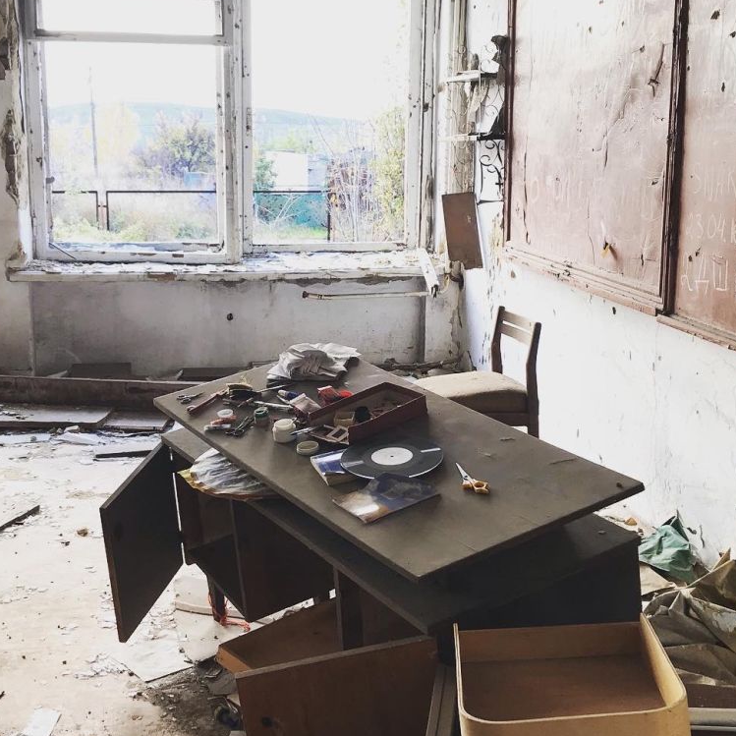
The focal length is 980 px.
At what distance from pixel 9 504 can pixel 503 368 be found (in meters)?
2.22

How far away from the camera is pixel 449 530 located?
6.45 feet

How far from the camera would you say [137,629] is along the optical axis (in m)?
2.90

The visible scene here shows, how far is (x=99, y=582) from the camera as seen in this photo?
319 cm

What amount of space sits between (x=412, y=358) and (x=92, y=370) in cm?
180

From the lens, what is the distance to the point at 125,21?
5295mm

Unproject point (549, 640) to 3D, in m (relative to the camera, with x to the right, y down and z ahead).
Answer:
(0.31, 0.47, 1.69)

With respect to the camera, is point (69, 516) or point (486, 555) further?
point (69, 516)

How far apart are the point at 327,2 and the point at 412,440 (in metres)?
3.73

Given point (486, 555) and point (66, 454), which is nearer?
point (486, 555)

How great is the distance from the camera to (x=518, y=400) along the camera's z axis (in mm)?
3610

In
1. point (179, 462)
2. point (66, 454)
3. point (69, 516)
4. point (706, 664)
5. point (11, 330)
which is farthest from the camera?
point (11, 330)

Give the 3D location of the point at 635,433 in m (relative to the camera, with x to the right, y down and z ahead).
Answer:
(0.97, 0.24, 3.57)

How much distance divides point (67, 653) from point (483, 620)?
1.39 metres

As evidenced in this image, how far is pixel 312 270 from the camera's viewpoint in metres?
5.43

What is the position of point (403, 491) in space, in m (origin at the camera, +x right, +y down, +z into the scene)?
(0.08, 0.27, 2.14)

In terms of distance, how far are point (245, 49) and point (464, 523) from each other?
408 cm

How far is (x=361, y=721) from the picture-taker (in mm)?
1890

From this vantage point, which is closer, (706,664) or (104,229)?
(706,664)

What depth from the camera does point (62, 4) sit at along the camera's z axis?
5242mm

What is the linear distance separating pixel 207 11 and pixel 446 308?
2.10 metres

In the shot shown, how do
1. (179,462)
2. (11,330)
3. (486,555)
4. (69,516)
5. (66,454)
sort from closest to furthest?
(486,555) → (179,462) → (69,516) → (66,454) → (11,330)

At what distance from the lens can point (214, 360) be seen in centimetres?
553
